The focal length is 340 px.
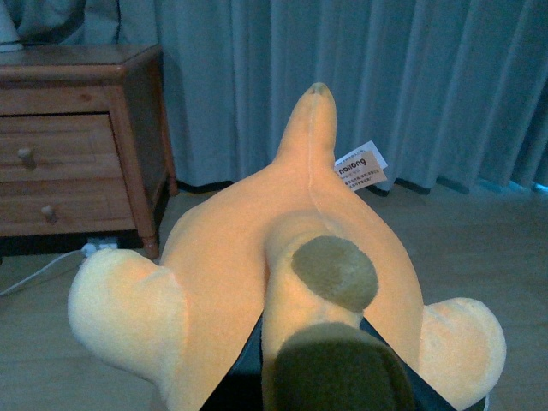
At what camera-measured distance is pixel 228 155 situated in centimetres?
119.5

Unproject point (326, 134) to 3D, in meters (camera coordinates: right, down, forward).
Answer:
(0.030, -0.042, 0.192)

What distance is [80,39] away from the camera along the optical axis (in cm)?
97.2

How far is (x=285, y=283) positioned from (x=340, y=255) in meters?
0.013

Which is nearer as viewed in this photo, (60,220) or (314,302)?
(314,302)

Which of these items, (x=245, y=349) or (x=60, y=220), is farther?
(x=60, y=220)

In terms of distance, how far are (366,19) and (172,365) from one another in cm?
110.8

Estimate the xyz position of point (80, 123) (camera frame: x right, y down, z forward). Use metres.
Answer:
(-0.408, -0.180, 0.715)

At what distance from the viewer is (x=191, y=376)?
0.365 feet

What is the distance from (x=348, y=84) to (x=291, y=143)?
1000 mm

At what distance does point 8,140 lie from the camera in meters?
0.711

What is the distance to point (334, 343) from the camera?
0.061 m

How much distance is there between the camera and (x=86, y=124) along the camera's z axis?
71.7cm

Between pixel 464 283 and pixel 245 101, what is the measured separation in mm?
801

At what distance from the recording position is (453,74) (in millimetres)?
1055

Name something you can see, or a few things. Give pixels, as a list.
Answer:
- white label (360, 166)
- plush toy (257, 247)

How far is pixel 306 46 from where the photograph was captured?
3.334ft
